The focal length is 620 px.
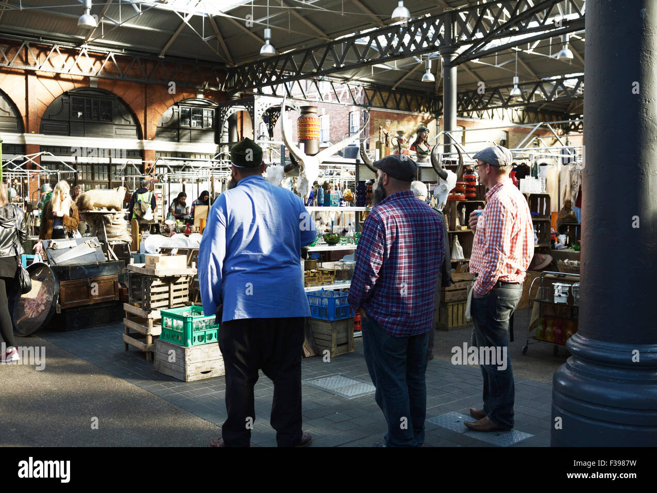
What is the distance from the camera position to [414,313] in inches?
140

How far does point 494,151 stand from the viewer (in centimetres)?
420

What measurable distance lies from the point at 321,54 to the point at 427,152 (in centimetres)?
1522

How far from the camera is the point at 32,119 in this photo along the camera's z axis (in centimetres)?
2035

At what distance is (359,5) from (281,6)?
7.41 ft

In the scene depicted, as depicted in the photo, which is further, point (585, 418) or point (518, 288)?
point (518, 288)

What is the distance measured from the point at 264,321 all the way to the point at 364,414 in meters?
1.70

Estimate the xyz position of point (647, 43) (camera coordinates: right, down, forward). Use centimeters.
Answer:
(145, -92, 280)

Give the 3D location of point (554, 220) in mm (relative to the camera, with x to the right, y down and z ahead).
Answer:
(4491, -518, 12252)

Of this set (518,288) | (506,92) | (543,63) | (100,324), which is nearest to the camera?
(518,288)

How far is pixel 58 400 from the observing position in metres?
5.00

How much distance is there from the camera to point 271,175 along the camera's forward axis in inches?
271

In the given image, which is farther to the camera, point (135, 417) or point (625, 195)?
point (135, 417)

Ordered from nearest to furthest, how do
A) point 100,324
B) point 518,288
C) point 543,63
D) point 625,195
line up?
point 625,195
point 518,288
point 100,324
point 543,63

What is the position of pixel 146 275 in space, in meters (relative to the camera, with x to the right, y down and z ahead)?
(-1.89, 0.30, 6.39)

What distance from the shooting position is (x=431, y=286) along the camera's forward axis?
3.67 m

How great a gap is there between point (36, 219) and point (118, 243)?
692 cm

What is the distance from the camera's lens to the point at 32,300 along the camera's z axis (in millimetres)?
7196

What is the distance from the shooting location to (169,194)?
702 inches

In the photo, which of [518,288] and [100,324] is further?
[100,324]

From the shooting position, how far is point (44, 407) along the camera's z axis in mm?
4820

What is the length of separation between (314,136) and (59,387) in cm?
369

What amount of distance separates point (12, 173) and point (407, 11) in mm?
12005
